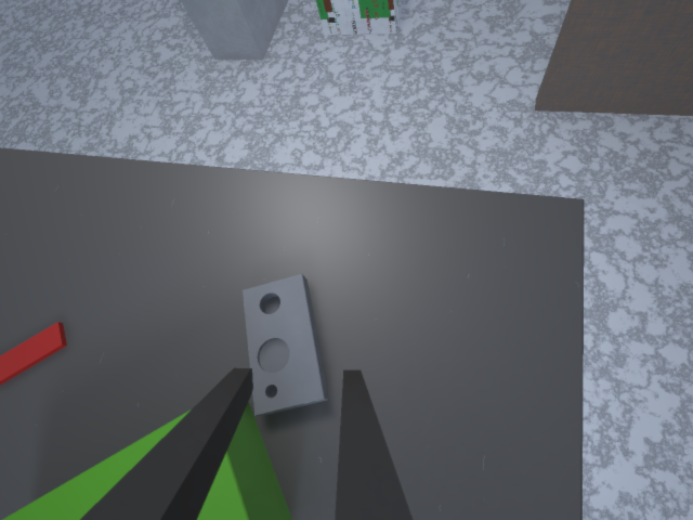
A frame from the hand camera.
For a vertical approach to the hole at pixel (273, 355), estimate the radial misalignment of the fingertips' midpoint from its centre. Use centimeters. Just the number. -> 7.3
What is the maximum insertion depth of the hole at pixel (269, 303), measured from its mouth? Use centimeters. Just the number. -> 1.1
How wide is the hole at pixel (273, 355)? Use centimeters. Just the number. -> 2.7
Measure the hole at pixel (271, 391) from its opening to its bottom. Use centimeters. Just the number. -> 0.9
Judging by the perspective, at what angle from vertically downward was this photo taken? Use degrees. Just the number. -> 25
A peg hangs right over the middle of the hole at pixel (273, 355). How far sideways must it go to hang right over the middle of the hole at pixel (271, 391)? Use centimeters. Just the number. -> 2.7
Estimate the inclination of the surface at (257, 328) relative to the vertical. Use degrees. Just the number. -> 90
